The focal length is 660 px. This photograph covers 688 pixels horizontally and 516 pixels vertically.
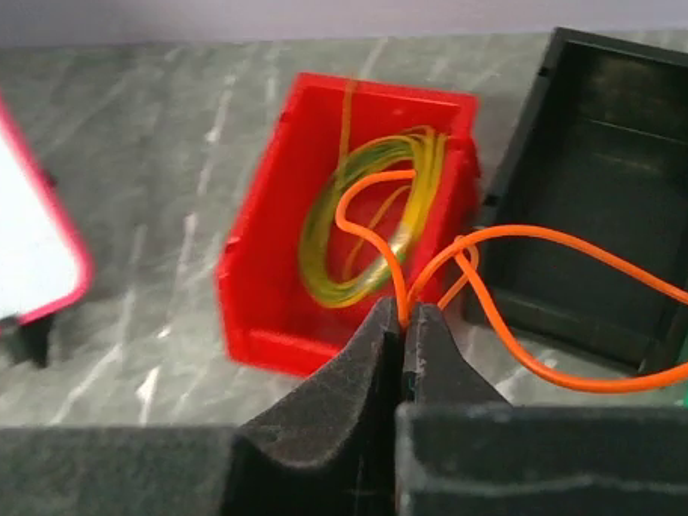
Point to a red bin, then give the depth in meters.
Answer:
[267, 285], 0.419 meters

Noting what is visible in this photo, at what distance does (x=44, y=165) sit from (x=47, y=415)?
0.204 metres

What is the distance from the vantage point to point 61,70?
0.596 metres

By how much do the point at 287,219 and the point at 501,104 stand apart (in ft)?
0.575

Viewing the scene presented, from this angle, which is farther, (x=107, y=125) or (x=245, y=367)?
(x=107, y=125)

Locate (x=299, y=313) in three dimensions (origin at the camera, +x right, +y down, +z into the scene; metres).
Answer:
(-0.027, 0.036, 0.439)

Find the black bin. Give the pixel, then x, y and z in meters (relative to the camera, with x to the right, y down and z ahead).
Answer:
(628, 138), at (0.192, -0.081, 0.419)

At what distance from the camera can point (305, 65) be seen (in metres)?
0.524

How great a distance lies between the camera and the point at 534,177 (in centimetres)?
40.1

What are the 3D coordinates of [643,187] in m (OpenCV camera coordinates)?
(0.195, -0.046, 0.404)

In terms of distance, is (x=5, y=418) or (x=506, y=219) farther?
(x=5, y=418)

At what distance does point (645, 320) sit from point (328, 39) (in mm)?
326

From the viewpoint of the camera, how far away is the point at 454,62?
485mm

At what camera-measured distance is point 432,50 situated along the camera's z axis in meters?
0.494

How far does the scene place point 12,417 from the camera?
478 mm

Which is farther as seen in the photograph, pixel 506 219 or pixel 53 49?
pixel 53 49

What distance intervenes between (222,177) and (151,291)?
9.7 cm

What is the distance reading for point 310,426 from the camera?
0.082 m

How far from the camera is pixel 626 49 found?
0.359m
